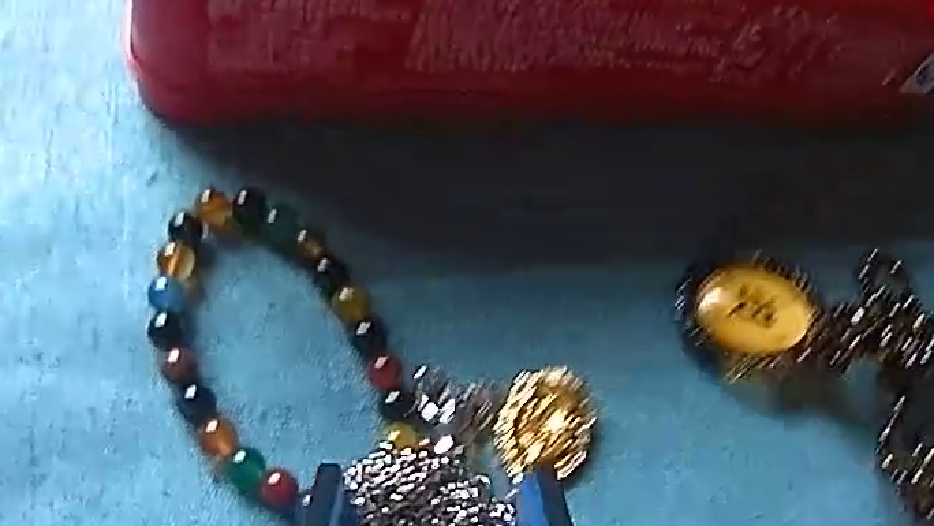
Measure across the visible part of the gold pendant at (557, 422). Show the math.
True size ≈ 2.3 cm
Endpoints: (490, 424), (598, 421)
Apparent size = √((598 - 490)² + (424 - 421)²) = 108 px
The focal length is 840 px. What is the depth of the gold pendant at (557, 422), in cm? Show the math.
Depth = focal length × true size / apparent size = 840 × 2.3 / 108 = 17.9 cm
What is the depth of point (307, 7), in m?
0.162
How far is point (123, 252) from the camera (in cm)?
17.3
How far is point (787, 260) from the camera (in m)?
0.213
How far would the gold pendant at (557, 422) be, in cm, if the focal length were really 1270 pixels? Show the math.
Depth = focal length × true size / apparent size = 1270 × 2.3 / 108 = 27.0 cm
